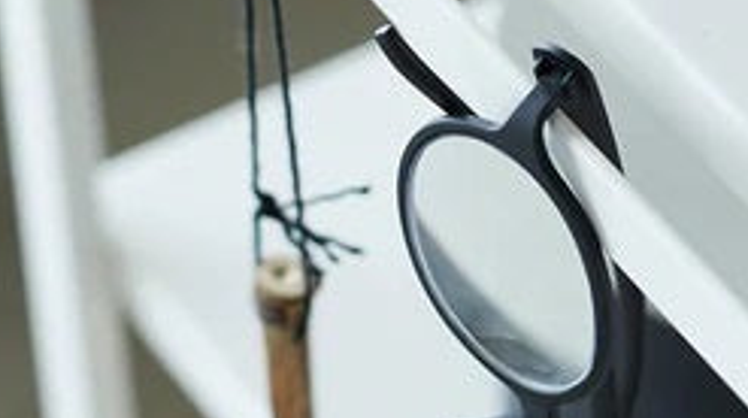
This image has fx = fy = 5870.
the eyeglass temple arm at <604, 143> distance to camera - 1.086 metres.
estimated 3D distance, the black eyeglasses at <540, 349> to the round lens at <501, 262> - 0.019 metres.
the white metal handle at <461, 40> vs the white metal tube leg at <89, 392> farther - The white metal tube leg.
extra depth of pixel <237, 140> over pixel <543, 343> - 0.284 metres.
